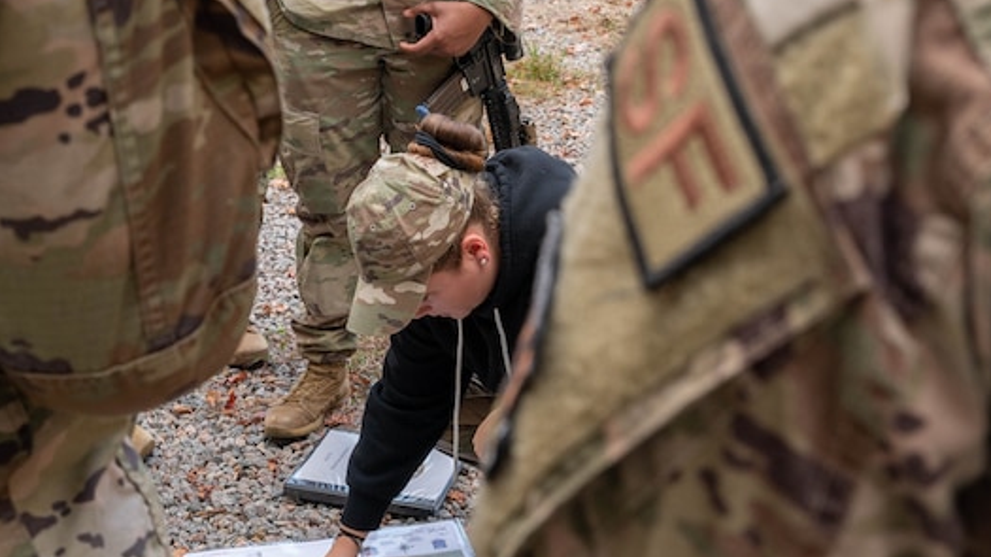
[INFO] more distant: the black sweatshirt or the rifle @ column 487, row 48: the rifle
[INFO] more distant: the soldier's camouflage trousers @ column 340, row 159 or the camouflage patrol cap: the soldier's camouflage trousers
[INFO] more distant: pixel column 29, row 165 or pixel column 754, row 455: pixel column 29, row 165
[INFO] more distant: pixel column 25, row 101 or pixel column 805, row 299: pixel column 25, row 101
